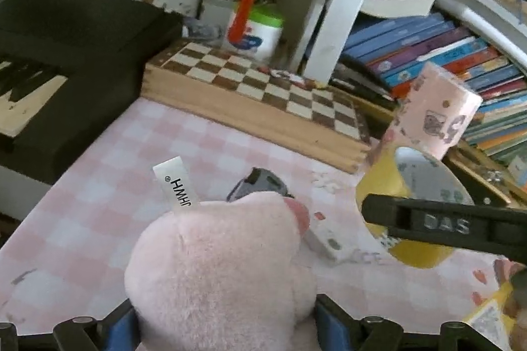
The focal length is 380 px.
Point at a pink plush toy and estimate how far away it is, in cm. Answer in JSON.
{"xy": [219, 296], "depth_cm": 11.3}
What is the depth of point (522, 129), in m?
0.55
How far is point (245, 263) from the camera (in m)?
0.12
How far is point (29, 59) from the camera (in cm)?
38.5
